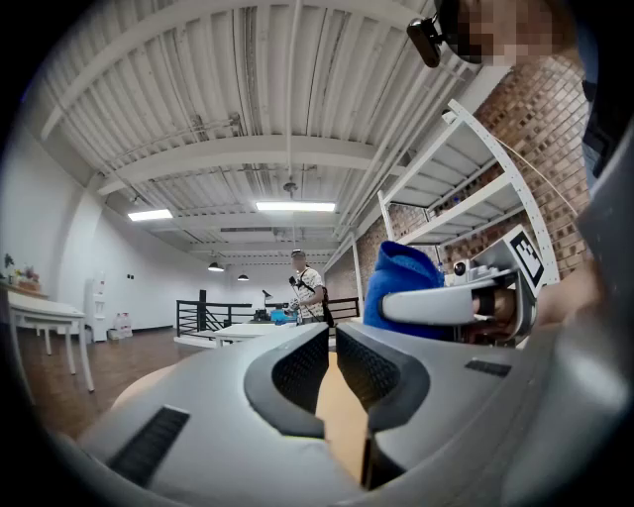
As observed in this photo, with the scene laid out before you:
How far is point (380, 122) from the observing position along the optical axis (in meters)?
1.406

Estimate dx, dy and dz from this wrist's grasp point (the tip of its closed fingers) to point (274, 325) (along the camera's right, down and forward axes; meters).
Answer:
(-0.570, 0.834, 1.467)

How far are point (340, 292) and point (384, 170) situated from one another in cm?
351.3

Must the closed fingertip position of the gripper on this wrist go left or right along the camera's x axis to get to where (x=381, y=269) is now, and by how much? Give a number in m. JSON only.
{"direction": "right", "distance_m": 0.047}

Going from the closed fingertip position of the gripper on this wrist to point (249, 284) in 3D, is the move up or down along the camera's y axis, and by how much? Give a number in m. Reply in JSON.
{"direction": "down", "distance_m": 1.042}

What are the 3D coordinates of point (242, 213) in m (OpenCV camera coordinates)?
(-1.775, -0.782, 2.988)

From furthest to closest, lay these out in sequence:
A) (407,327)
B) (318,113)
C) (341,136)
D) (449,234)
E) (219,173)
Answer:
(219,173), (341,136), (318,113), (449,234), (407,327)

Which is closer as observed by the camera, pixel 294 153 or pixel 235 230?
pixel 294 153

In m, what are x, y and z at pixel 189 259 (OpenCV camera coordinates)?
(-4.111, 0.337, 3.692)

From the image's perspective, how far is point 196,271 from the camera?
150.13 inches

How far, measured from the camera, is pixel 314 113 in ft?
4.367

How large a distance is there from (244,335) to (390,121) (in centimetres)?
280.7

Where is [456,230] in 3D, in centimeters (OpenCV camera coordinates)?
(100.2, -14.2, 90.5)

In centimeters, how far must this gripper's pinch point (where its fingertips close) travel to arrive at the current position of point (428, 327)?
8.2

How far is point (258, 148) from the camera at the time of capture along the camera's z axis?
1437 millimetres

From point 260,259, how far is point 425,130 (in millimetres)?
4871

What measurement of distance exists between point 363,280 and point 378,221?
1368 mm

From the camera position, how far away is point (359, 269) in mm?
3387

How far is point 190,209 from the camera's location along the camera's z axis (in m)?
2.548

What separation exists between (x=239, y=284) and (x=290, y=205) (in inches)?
135.76

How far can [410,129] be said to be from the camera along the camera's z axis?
1276 mm

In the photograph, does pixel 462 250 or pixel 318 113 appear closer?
pixel 462 250

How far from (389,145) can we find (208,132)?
7.615 ft

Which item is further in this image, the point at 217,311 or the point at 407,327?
the point at 217,311

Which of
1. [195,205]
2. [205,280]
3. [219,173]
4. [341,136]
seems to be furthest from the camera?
[205,280]

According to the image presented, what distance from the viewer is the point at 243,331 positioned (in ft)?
4.249

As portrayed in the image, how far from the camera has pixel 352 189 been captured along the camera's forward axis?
8.543 feet
